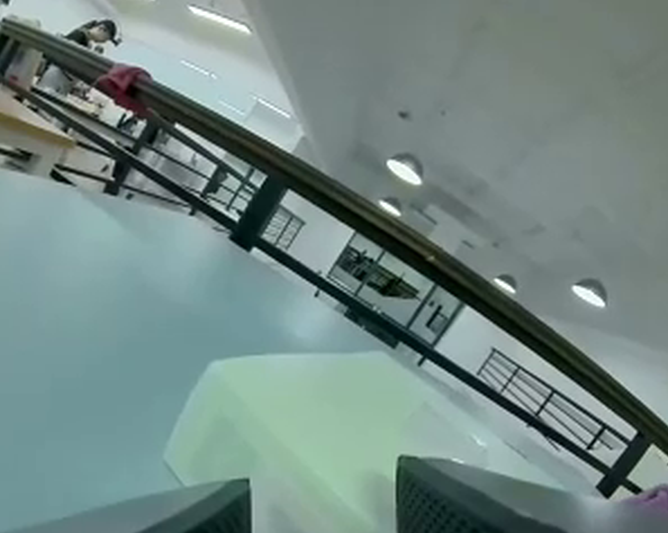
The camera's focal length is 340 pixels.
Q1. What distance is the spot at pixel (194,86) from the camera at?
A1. 5485 millimeters

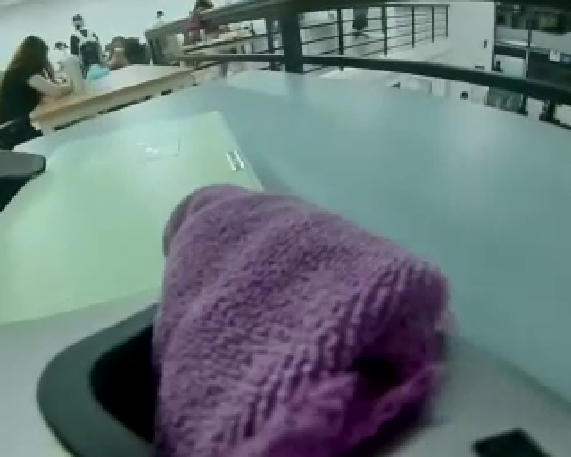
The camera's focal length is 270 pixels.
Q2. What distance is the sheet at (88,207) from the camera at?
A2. 175 millimeters

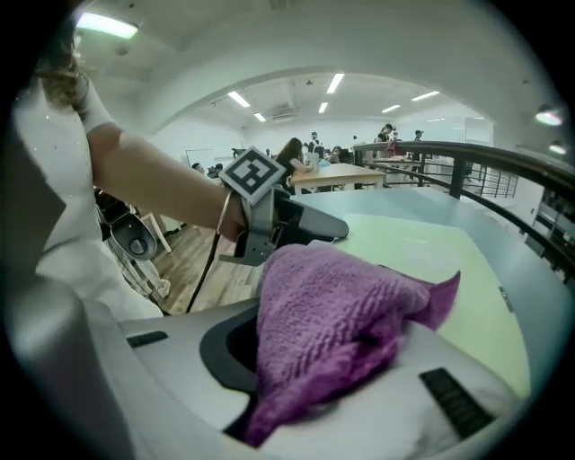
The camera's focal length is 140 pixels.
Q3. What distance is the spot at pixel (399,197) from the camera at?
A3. 456 millimeters

